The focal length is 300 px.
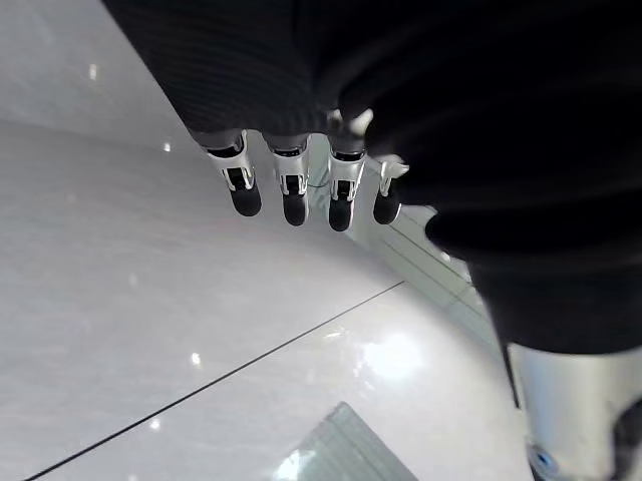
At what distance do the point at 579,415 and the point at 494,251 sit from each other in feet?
0.228

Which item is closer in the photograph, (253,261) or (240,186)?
(240,186)

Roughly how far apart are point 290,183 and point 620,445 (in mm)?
169

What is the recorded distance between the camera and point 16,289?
1.637 ft

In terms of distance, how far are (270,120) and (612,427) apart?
141mm

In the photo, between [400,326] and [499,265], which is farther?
[400,326]

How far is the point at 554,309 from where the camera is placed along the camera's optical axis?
2.31 inches

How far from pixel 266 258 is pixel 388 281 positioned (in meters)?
0.542

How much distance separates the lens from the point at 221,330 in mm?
645

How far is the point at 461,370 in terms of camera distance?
1.014 m

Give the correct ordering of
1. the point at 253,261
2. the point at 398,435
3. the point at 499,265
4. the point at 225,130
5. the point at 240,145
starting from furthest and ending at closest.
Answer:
1. the point at 253,261
2. the point at 398,435
3. the point at 240,145
4. the point at 225,130
5. the point at 499,265

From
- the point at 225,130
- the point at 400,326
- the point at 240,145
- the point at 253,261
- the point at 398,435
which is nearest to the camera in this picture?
the point at 225,130

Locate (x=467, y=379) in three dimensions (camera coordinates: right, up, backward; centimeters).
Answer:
(45.3, -41.6, -99.1)

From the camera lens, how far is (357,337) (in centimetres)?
86.8

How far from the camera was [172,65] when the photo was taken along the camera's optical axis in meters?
0.064

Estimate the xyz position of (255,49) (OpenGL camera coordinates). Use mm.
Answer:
(-14, 39, -57)

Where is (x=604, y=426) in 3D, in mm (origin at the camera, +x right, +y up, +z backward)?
(89, -56, -96)

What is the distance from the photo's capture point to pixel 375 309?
101.8cm

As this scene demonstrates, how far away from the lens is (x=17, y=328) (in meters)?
0.460

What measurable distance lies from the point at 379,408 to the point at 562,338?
0.748 metres

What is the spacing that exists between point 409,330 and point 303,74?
1051 mm

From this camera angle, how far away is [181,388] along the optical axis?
512mm

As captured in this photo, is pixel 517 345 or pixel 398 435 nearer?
pixel 517 345
